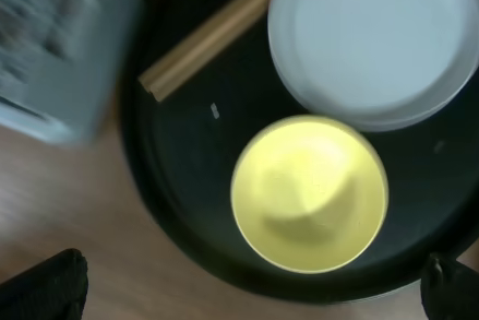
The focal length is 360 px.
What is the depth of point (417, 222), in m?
0.31
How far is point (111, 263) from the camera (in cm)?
34.4
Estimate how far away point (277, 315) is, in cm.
32.0
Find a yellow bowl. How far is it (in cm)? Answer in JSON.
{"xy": [310, 188], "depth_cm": 30.6}
